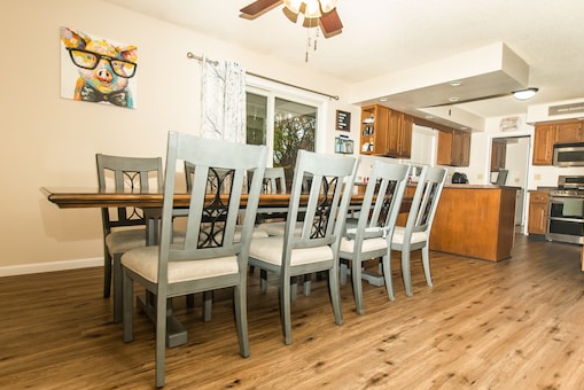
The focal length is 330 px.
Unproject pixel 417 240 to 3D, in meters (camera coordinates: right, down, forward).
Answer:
(1.01, 0.37, 2.60)

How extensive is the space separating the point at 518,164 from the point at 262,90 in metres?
6.35

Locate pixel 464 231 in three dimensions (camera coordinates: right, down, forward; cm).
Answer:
(209, 44, 390)

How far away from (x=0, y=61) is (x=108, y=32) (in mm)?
865

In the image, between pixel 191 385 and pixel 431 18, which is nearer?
pixel 191 385

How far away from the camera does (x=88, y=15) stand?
9.68 feet

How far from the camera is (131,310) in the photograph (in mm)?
1586

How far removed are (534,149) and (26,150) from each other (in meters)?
7.52

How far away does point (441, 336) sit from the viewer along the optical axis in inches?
70.9

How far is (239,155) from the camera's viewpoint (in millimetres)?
1346

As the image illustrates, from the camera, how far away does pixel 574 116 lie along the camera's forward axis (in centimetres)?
551

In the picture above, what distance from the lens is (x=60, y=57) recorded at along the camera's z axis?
110 inches

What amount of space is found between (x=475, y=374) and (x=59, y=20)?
152 inches

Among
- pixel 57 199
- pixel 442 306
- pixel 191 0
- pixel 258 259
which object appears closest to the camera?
pixel 57 199

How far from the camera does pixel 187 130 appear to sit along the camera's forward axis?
3532mm

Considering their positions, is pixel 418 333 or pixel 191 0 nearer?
pixel 418 333

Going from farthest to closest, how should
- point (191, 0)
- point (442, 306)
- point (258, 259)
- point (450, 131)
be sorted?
point (450, 131) → point (191, 0) → point (442, 306) → point (258, 259)

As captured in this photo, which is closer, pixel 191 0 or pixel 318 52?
pixel 191 0

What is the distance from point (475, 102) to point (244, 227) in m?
5.90

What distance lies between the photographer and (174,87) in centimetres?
343

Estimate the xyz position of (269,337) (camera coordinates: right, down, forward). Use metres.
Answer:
(-0.12, 0.77, 1.73)

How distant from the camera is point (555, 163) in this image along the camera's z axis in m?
5.59

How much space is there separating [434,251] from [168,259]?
3.73m
